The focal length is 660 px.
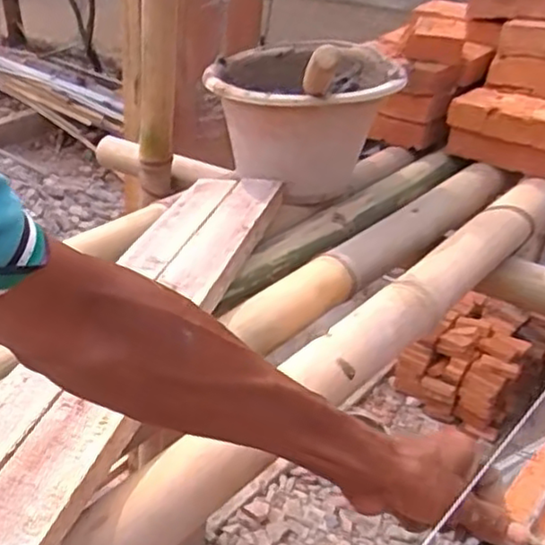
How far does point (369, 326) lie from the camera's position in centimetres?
68.5

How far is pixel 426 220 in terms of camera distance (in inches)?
36.29

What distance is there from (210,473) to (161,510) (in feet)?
0.175

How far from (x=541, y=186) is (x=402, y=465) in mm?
656

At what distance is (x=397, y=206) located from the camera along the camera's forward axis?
981mm

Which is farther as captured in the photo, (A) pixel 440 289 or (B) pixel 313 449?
(A) pixel 440 289

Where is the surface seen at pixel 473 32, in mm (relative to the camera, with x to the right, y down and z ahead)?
(296, -370, 1150)

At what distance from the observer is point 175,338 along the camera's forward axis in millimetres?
385

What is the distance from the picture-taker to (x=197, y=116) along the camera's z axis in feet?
5.065

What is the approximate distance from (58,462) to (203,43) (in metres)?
1.216

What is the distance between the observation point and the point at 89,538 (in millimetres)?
431

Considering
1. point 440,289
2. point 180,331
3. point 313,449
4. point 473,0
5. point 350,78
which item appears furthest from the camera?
point 473,0

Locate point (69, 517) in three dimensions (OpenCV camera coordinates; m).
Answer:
(-0.138, 0.168, 0.423)

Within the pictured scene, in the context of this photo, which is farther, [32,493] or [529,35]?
[529,35]

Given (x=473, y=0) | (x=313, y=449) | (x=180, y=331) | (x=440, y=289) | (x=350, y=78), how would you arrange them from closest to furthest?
1. (x=180, y=331)
2. (x=313, y=449)
3. (x=440, y=289)
4. (x=350, y=78)
5. (x=473, y=0)

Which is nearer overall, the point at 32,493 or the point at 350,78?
the point at 32,493

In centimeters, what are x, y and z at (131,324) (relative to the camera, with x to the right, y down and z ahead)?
(-8.1, 3.0, 36.6)

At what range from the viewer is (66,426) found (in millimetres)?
476

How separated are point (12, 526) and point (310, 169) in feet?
2.133

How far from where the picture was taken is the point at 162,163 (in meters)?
1.147

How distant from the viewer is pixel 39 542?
0.390 m

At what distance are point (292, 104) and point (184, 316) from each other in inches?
19.48

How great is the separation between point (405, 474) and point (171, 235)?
0.407m
